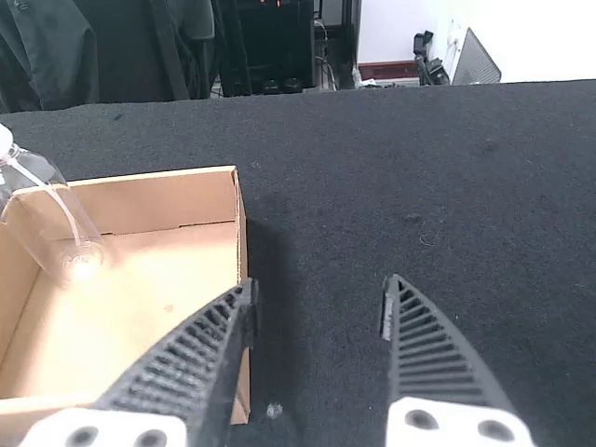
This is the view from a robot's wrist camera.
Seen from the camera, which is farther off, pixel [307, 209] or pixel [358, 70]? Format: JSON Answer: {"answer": "pixel [358, 70]"}
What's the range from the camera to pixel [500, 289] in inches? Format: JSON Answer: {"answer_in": 9.8}
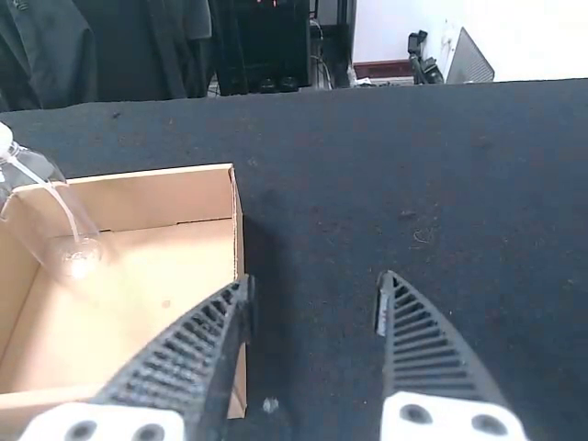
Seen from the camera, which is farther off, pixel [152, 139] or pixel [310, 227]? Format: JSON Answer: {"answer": "pixel [152, 139]"}
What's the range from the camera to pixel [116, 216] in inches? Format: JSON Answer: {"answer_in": 11.2}
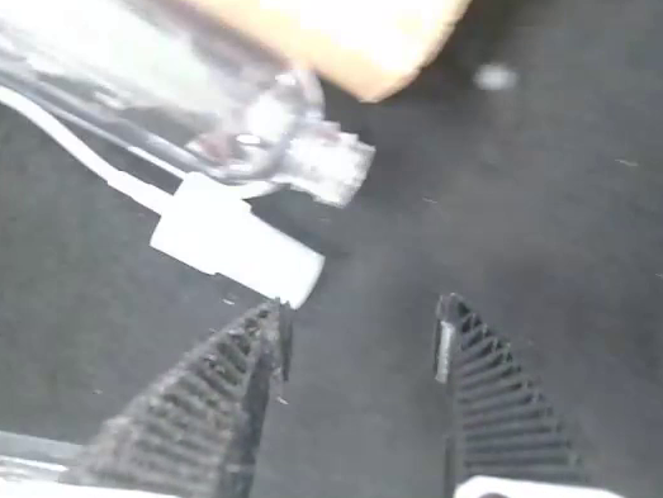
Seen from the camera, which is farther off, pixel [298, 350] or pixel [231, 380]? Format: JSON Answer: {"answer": "pixel [298, 350]"}
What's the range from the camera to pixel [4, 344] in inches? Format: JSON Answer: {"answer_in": 6.6}
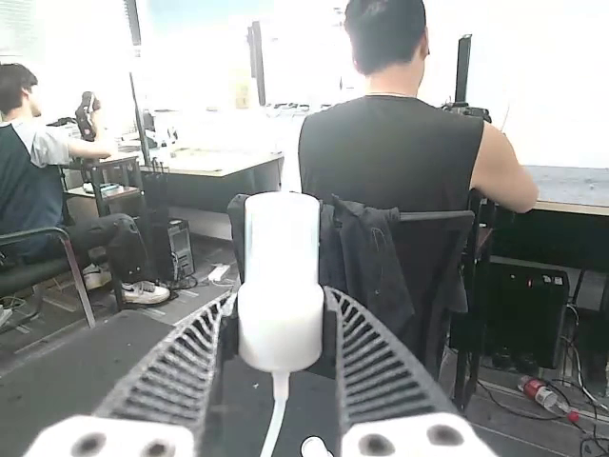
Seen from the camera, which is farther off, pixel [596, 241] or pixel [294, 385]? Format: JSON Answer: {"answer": "pixel [596, 241]"}
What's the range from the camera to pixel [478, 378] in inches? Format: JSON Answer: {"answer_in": 59.3}
